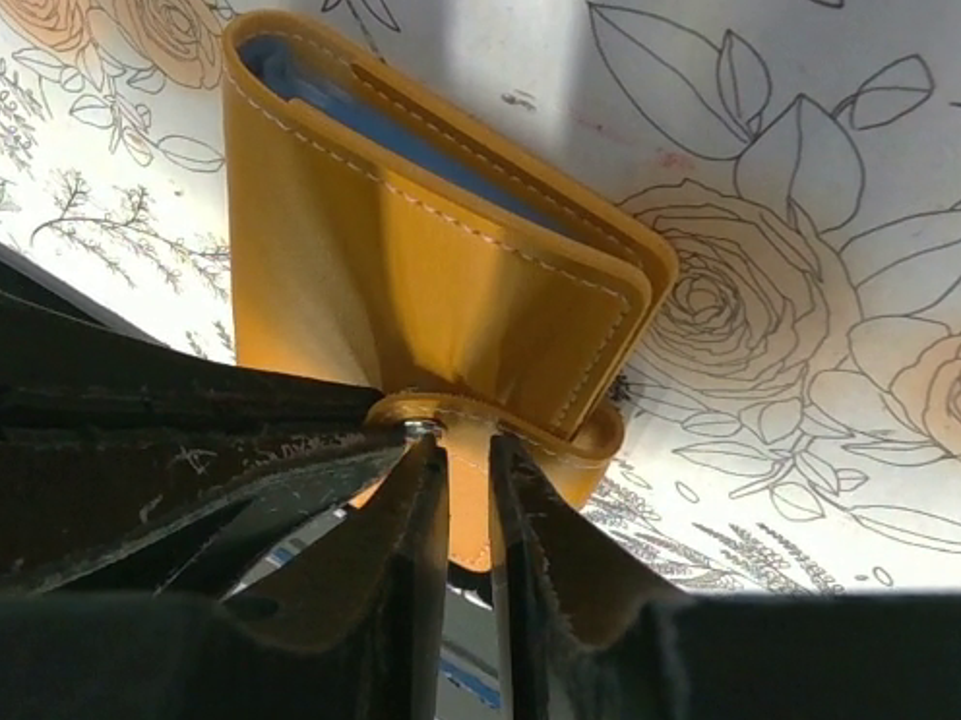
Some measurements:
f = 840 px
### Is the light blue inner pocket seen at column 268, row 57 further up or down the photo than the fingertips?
The light blue inner pocket seen at column 268, row 57 is further up in the photo.

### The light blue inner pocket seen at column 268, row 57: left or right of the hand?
Left for the light blue inner pocket seen at column 268, row 57.

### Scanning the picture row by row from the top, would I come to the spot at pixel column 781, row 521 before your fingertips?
No.

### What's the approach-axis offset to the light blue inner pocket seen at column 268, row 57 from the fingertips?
About 3.0 cm along the axis.

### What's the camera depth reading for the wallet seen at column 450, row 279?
I'd estimate 12.3 cm.

